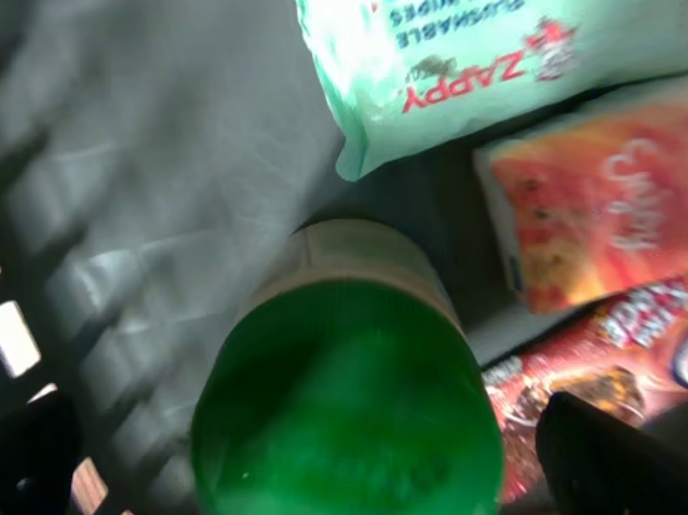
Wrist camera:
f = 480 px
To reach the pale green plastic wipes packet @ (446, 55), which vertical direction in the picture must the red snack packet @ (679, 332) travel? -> Up.
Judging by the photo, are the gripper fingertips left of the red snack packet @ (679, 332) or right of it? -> Left.
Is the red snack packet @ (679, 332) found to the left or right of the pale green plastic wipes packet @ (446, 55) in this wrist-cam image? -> Right.
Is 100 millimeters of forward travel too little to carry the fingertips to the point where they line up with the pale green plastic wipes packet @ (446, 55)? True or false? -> False.
